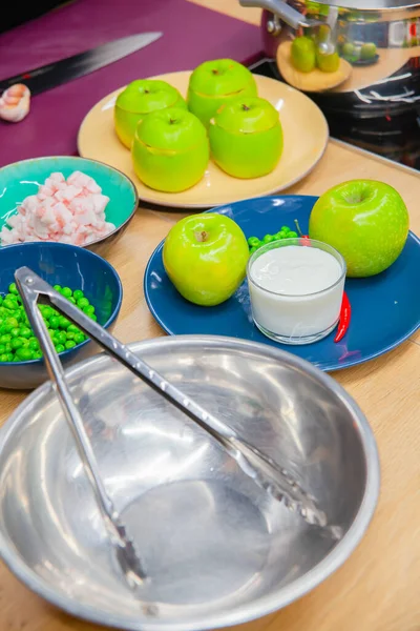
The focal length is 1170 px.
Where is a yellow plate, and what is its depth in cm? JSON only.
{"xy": [214, 179], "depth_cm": 117.7}
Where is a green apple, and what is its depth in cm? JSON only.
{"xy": [361, 224], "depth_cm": 99.1}
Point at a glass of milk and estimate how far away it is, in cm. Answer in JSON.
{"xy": [296, 289], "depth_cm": 96.2}
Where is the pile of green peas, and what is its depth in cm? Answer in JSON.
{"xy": [271, 238], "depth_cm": 104.8}
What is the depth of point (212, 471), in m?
0.87
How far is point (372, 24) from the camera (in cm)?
112.1
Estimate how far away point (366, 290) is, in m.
1.01
